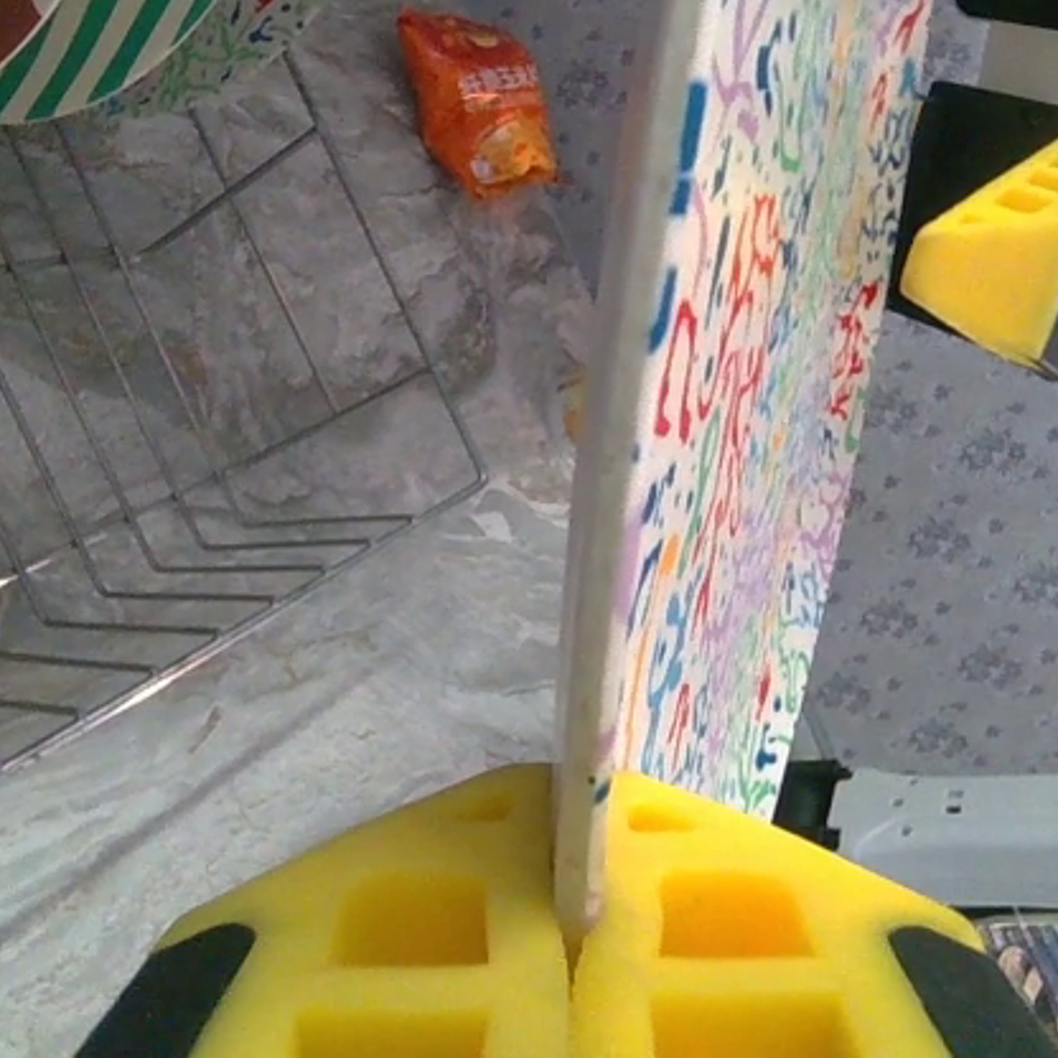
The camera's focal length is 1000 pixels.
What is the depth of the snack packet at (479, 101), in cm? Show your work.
Actual span ≈ 12.3 cm
Edges: (460, 20), (501, 193)
Apparent span = √((501 - 460)² + (193 - 20)²) = 178 px
Depth = focal length · actual span / apparent span = 1000 · 12.3 / 178 = 69.1 cm
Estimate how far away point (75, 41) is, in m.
0.349
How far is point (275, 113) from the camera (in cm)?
57.9
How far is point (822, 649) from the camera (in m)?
0.888
